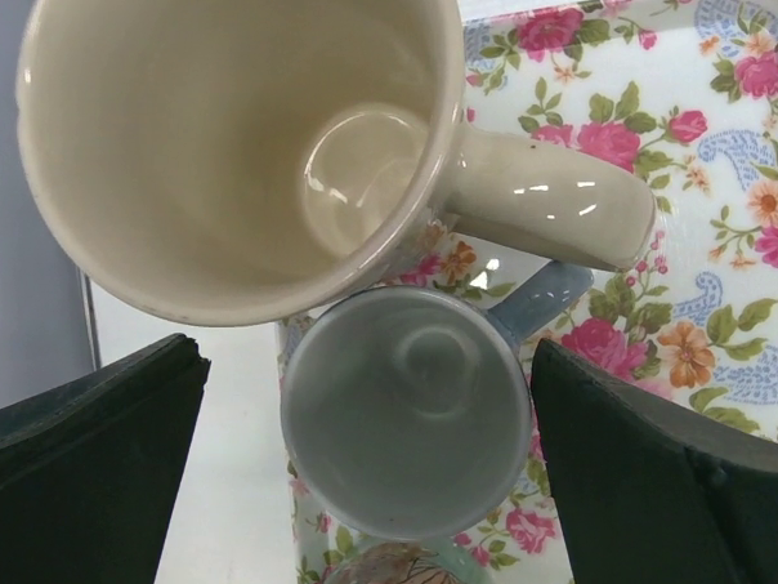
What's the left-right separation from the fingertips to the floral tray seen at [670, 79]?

11.6 centimeters to the right

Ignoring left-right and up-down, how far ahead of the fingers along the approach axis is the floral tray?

11.8 centimeters

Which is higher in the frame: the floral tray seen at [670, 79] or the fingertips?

the floral tray seen at [670, 79]

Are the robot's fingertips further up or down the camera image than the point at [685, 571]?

up

